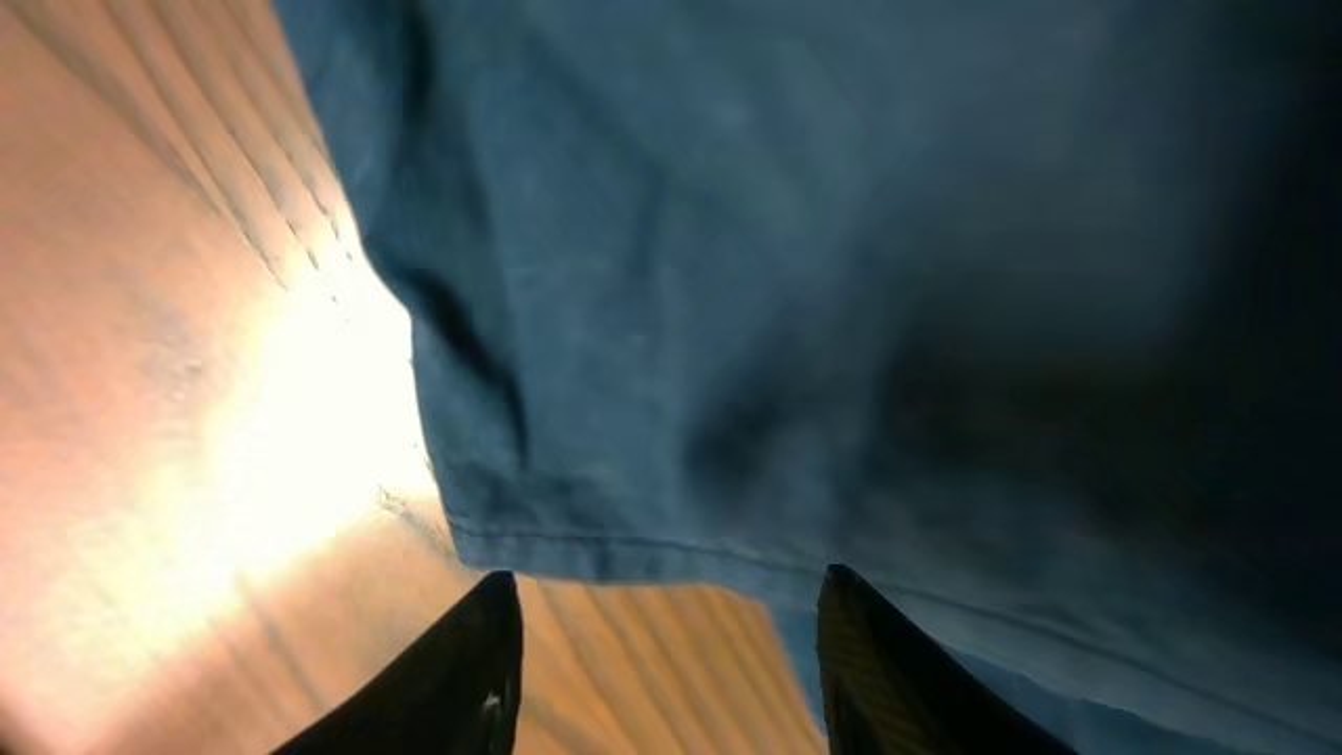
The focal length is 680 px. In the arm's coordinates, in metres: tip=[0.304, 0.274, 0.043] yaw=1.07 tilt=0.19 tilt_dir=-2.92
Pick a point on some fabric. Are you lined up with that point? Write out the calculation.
Fabric: at (860, 269)
Where the gripper would land: (693, 484)
Gap right in the image ≈ 0.029 m
Gap up in the image ≈ 0.045 m
Image right, in the arm's axes = (cos(yaw), sin(yaw)) = (cos(1.07), sin(1.07)) = (0.480, 0.877)
Image up, in the arm's axes = (-sin(yaw), cos(yaw)) = (-0.877, 0.480)
Move = gap right × image right + gap up × image up = 0.029 × (0.480, 0.877) + 0.045 × (-0.877, 0.480) = (-0.026, 0.047) m
Target = tip + move = (0.304, 0.274) + (-0.026, 0.047) = (0.278, 0.321) m
Distance to move = √((-0.026)² + 0.047²) = 0.054 m
Lined up (within 0.02 m)? 0.054 ≥ 0.02, so no
